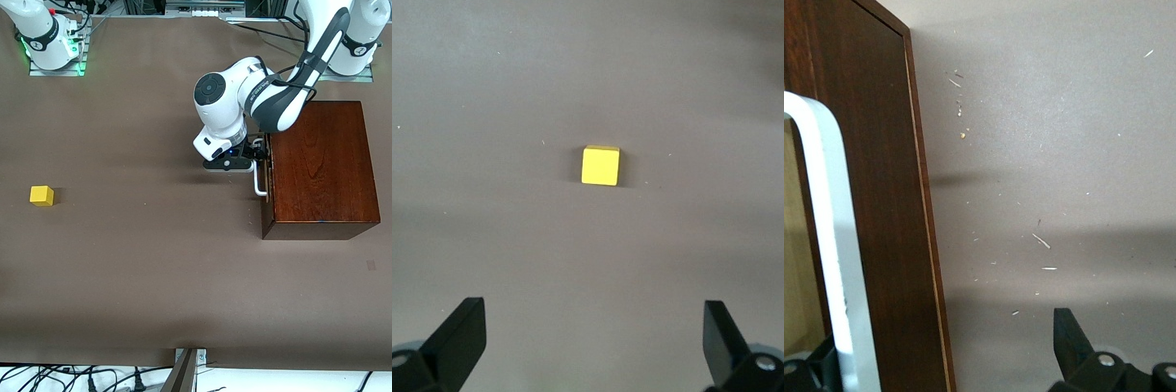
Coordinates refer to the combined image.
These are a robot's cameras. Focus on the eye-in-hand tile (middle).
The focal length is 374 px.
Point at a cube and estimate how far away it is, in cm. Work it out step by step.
Pixel: (599, 165)
Endpoints: (598, 184), (601, 146)
Span in pixels = sqrt((601 - 598)^2 + (184 - 146)^2) = 38 px
Real span ≈ 5.3 cm
Distance = focal length * real span / span in pixels = 374 * 5.3 / 38 = 52.2 cm
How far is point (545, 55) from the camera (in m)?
0.54
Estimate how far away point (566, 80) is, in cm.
54.8
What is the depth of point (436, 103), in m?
0.56
